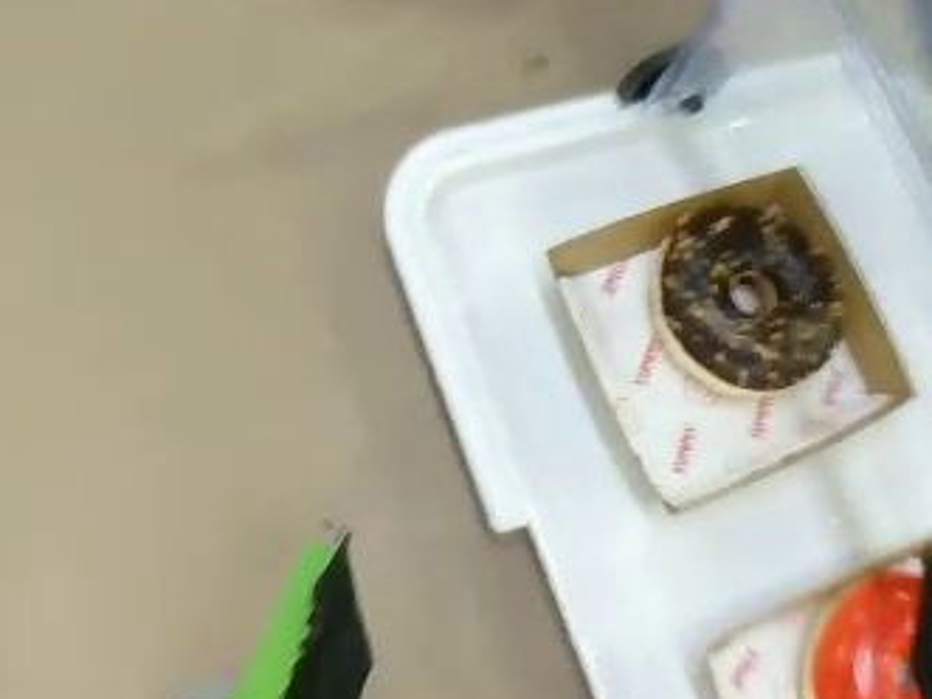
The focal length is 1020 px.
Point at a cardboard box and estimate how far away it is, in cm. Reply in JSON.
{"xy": [702, 443], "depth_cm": 46.6}
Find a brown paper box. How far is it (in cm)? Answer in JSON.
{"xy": [781, 190], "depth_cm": 50.1}
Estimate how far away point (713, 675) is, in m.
0.43
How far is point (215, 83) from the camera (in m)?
0.47
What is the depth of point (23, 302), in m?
0.41
